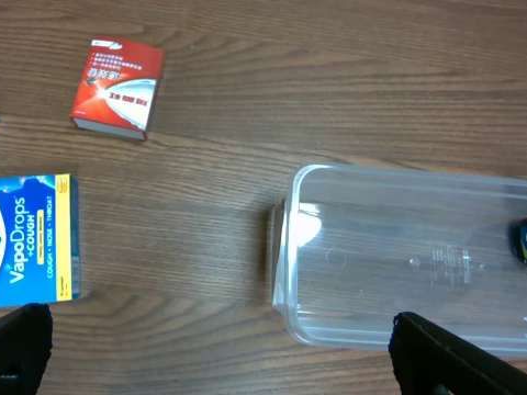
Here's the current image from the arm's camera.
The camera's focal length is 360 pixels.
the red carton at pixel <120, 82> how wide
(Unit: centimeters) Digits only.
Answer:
7.0
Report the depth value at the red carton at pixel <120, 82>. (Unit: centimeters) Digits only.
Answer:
33.6
